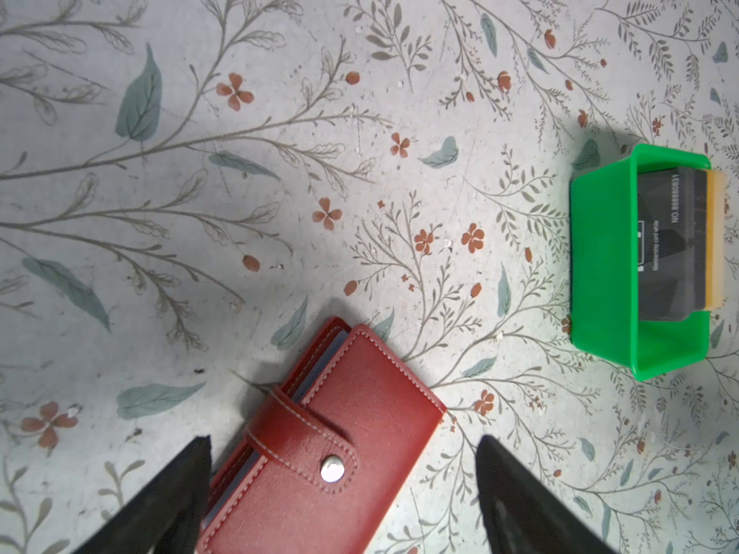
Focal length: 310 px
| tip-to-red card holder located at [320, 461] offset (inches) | left: 0.3 / down: 1.3 / forward: 0.9 |
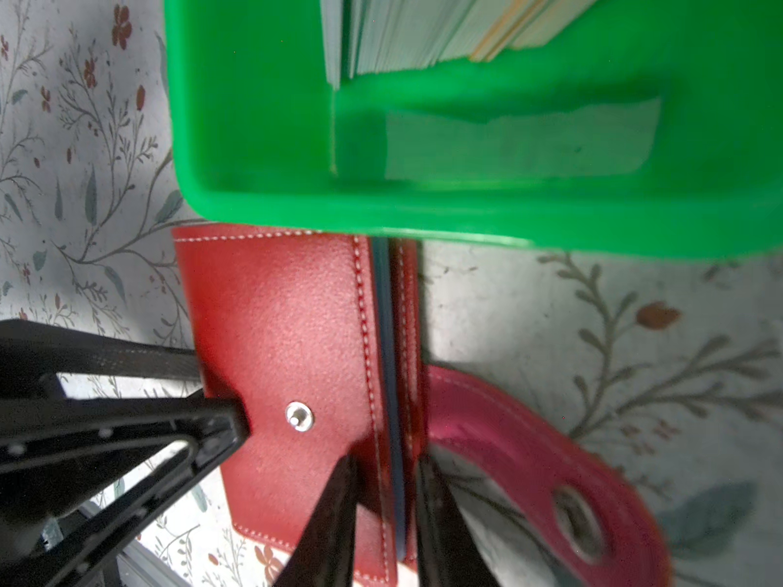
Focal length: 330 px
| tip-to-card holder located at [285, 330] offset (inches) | left: 1.1 / up: 1.5 / forward: 0.5 |
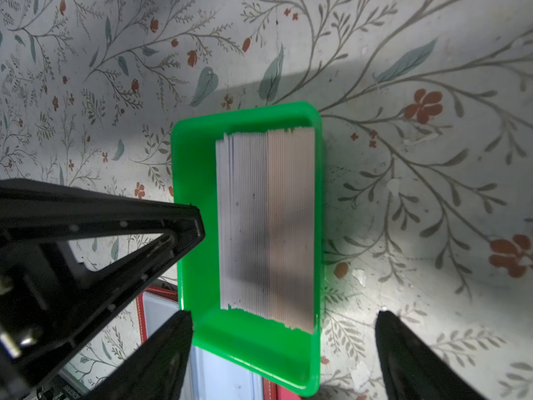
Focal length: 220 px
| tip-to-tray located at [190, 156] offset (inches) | left: 2.3 / up: 1.8 / forward: 2.9 |
